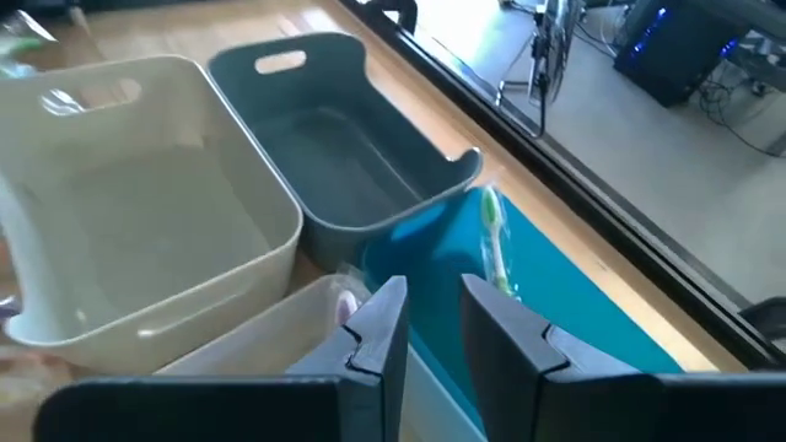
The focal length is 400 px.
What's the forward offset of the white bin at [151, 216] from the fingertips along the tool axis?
Looks like 0.179 metres.
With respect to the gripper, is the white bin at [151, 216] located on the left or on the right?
From what I can see, left.
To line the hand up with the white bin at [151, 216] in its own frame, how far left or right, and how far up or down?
It's 0.196 metres to the left and 0.045 metres down.
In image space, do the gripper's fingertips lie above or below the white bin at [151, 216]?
In the photo, the gripper's fingertips are below the white bin at [151, 216].
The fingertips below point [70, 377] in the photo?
No.
